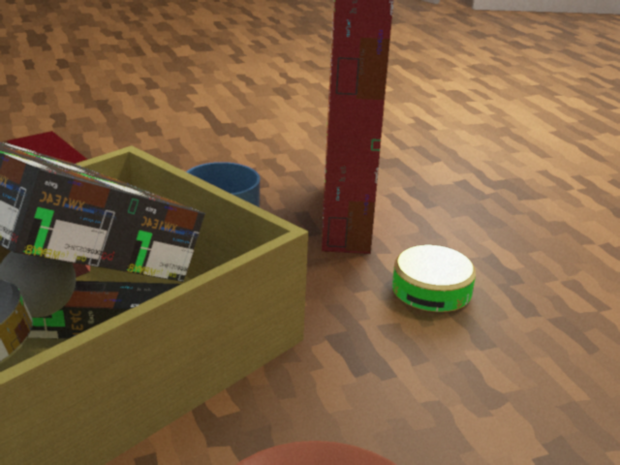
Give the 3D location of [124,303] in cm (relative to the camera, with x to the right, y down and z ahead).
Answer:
(-17.2, 6.6, 72.9)

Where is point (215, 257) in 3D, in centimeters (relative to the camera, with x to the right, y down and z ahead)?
(-9.5, 2.5, 79.3)

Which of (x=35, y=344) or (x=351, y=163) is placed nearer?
(x=35, y=344)

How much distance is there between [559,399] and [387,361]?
0.155m

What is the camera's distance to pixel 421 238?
0.941 meters

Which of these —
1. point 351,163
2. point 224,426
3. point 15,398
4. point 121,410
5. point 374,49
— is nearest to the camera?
point 15,398

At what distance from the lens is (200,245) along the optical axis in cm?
80.5

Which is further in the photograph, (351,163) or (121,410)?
(351,163)

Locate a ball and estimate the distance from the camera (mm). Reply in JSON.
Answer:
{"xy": [40, 281], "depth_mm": 670}

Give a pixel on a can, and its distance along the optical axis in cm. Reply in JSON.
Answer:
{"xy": [433, 279], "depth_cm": 79.7}

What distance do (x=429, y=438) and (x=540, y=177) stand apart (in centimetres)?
56.6

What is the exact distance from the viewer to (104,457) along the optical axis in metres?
0.608

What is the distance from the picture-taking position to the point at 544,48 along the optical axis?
5.513ft

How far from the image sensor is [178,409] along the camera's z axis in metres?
0.654

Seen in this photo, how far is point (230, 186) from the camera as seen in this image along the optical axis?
92.9 centimetres

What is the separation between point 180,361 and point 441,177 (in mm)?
571

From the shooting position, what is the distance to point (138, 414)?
24.35 inches

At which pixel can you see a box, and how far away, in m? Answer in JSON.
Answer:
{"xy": [91, 218], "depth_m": 0.563}

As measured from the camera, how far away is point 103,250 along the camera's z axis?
0.578 m

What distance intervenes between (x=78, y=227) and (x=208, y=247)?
0.809ft
